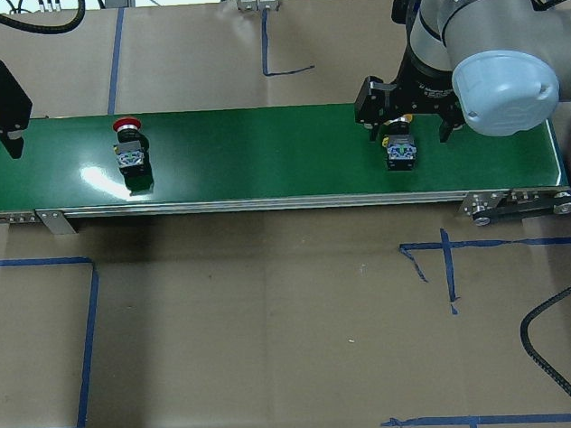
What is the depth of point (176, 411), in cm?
80.0
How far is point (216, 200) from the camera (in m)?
0.849
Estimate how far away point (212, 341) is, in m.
0.834
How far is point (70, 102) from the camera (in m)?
1.013
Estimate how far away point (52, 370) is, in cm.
83.3
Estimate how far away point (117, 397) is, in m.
0.810
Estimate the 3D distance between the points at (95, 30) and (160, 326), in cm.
55.5
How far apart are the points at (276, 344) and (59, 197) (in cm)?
35.8
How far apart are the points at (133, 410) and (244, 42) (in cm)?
61.7
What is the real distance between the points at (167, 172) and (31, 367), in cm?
31.8
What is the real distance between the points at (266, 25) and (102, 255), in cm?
47.5
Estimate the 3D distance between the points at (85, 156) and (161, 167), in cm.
11.1
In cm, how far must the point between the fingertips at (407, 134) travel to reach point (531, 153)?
17.4
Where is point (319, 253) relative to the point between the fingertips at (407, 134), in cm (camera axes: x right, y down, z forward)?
-10.9, 15.4, 5.3
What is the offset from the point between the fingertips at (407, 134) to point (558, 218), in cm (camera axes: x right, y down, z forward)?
22.2, 10.5, 4.8
